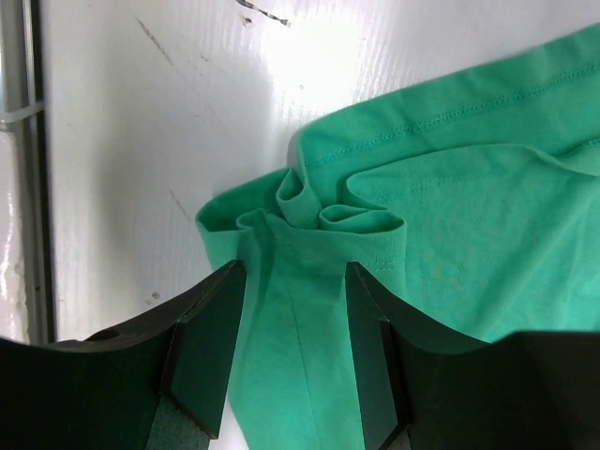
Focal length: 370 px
**what's the real distance the point at column 405, row 159 to the point at column 361, row 168
I need it in millimeters. Return JSON.**
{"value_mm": 21}

**Give the 3D distance separating the point at column 25, row 325 and the point at column 167, row 199. I need it in millimeters. Return JSON.**
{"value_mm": 93}

**Camera distance of the point at column 25, row 325 (millimeters)? Return JSON.**
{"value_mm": 174}

**depth from camera for the point at column 394, row 407
I need it in millimeters. Return JSON.**
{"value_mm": 67}

**how far away is the point at column 3, row 212 from the camera in this shot
I need it in millimeters. Return JSON.**
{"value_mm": 156}

